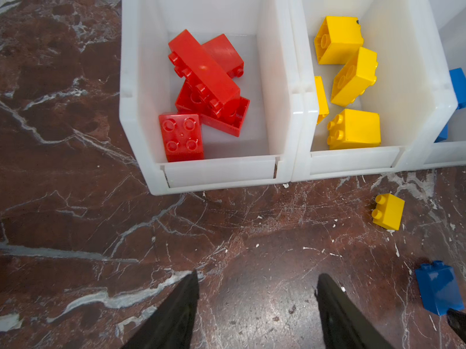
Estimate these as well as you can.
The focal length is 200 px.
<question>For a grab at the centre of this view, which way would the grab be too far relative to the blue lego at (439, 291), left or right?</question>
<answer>left</answer>
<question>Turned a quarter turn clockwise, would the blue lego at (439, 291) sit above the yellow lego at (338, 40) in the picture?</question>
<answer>no</answer>
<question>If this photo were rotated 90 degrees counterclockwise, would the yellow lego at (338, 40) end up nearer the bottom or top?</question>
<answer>top</answer>
